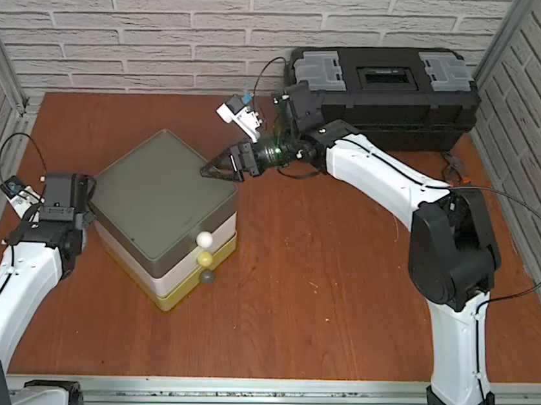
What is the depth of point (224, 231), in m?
0.836
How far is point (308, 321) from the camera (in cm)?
89.0
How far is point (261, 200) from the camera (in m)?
1.043
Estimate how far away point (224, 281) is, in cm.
92.4
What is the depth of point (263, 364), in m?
0.828
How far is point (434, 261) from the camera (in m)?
0.539
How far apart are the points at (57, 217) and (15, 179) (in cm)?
14.3
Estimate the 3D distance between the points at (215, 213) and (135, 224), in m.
0.131
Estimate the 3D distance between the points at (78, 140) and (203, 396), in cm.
64.7
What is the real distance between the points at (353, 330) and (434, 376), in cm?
20.5
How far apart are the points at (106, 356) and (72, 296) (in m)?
0.136
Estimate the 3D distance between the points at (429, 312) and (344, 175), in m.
0.213
